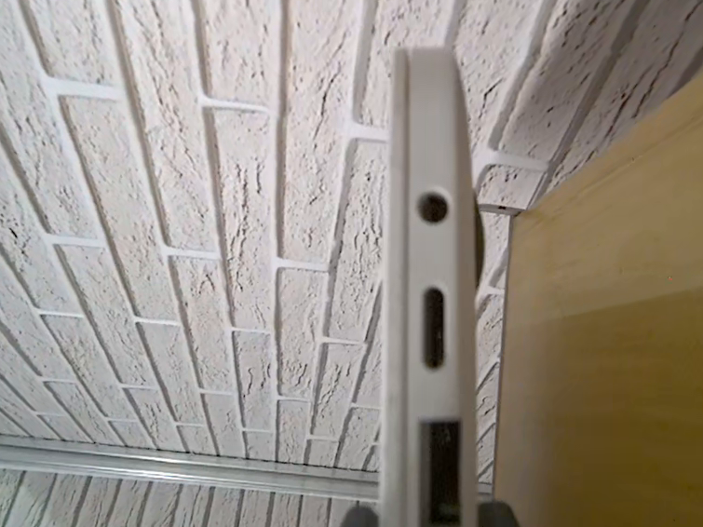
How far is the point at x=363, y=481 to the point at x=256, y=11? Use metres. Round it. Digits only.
0.86
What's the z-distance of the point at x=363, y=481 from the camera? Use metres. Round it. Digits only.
1.07
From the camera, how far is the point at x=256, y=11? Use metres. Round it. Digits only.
0.34
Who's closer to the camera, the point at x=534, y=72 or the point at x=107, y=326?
point at x=534, y=72
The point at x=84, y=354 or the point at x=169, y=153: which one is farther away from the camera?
point at x=84, y=354
